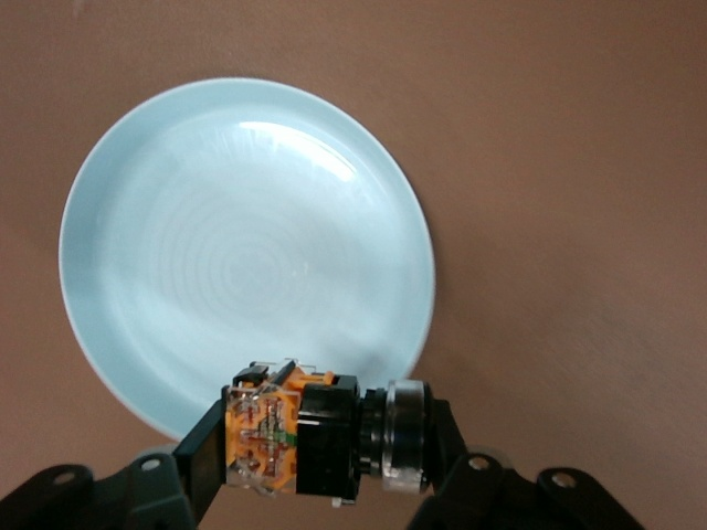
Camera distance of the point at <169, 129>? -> 20.2 centimetres
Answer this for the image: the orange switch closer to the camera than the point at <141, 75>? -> yes
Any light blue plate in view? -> yes
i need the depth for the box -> The camera can't see the box from here.
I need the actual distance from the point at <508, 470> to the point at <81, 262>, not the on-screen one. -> 21.1 centimetres
